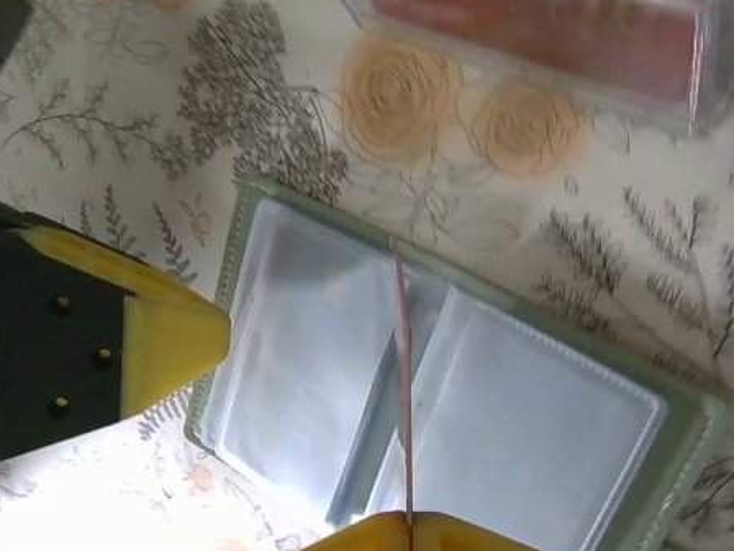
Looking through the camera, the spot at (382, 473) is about 19.3 cm away.
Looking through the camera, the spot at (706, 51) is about 11.3 cm away.
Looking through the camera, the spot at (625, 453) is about 15.7 cm away.
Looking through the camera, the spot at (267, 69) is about 21.4 cm away.
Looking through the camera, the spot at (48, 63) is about 28.3 cm away.
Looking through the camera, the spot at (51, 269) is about 16.4 cm away.
